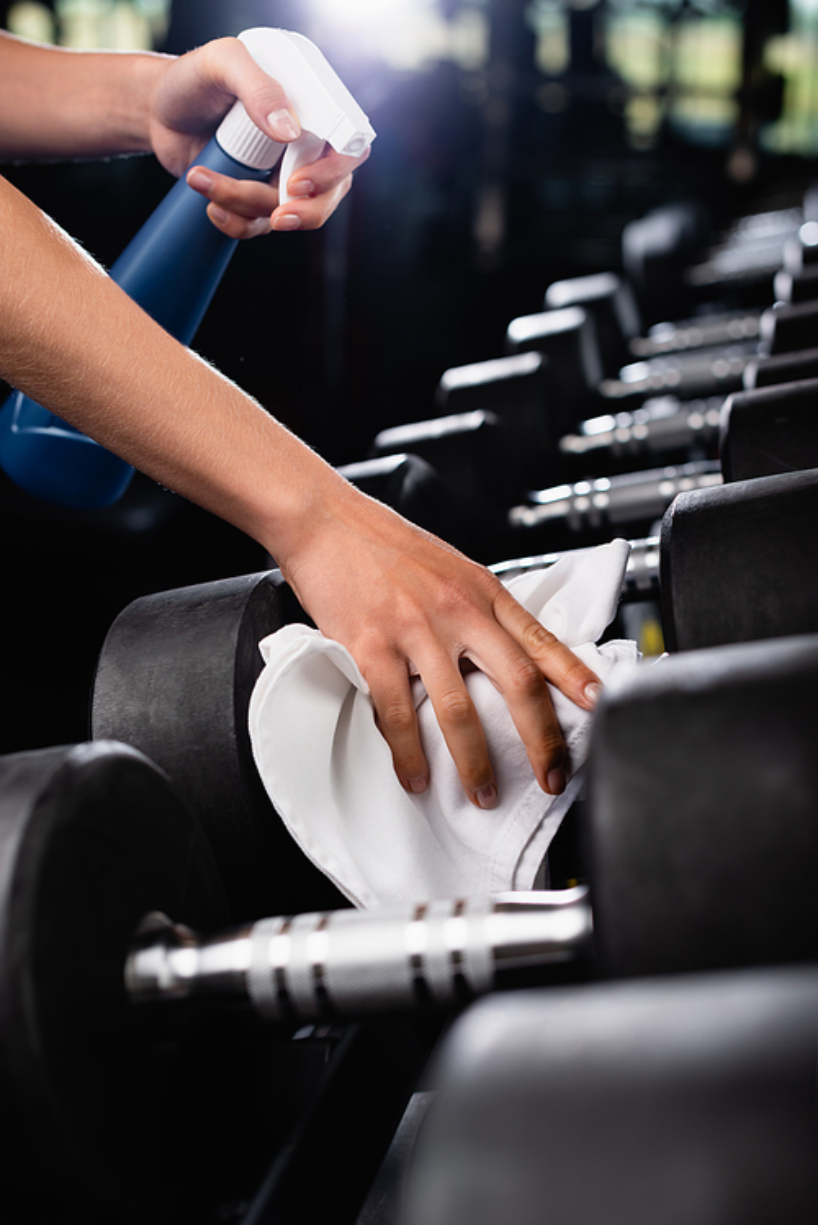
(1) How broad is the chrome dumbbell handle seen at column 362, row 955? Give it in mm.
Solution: Around 32mm
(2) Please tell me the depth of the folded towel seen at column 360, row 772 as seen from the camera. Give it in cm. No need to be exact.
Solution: Around 63cm
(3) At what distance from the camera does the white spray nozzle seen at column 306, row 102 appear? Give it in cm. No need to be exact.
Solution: Around 77cm
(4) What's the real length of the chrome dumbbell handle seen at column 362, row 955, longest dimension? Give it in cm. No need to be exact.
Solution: Around 15cm
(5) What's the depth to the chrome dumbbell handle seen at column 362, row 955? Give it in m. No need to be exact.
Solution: Around 0.52m
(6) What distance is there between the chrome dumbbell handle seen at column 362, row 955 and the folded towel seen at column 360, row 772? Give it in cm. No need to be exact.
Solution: Around 12cm
